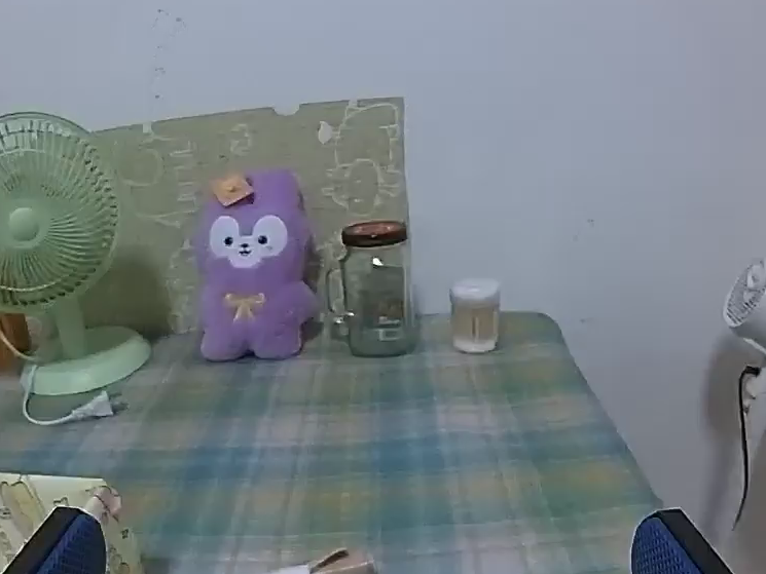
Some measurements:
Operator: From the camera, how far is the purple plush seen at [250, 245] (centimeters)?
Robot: 71
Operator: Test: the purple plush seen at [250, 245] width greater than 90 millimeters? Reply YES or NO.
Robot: YES.
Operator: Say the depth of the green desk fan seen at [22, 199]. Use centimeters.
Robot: 56
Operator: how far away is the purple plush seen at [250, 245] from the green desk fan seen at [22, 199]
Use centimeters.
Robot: 26
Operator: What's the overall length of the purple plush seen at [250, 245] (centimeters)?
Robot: 22
